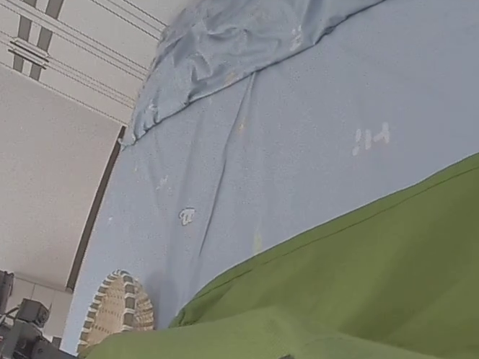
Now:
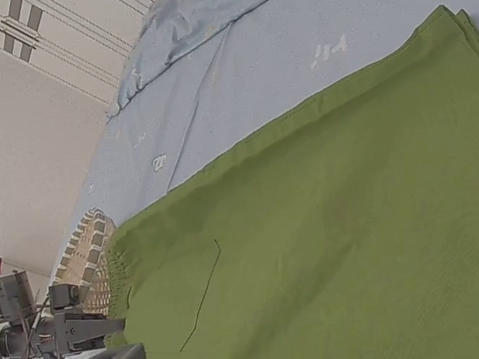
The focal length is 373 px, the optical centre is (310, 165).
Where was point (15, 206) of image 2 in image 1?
[27, 222]
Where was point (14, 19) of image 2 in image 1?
[23, 40]
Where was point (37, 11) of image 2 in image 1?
[47, 32]
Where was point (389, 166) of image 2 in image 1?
[444, 289]
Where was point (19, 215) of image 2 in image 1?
[30, 231]
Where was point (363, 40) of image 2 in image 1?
[408, 134]
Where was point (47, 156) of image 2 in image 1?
[58, 172]
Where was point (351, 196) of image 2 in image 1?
[406, 314]
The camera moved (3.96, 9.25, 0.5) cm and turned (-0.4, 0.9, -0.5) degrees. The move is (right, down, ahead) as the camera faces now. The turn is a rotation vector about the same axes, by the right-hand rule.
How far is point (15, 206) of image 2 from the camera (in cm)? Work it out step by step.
Same point in image 1: (27, 222)
Lens distortion: too large to triangulate
Estimated depth ~ 249.5 cm
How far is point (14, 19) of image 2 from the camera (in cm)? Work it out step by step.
Same point in image 1: (23, 40)
Lens distortion: too large to triangulate
Estimated depth ~ 162.5 cm
